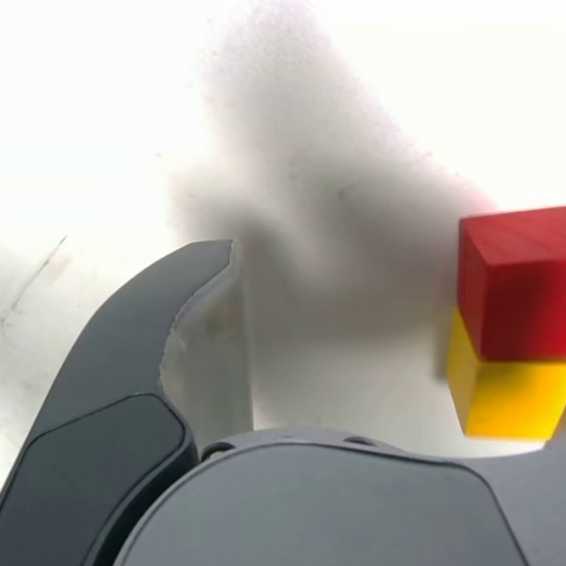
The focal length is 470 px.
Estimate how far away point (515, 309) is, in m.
0.157
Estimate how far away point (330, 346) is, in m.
0.225
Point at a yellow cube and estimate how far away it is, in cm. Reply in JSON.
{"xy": [509, 400], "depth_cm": 17.5}
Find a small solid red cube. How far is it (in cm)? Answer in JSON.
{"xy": [539, 269], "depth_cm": 14.9}
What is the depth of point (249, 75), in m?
0.168
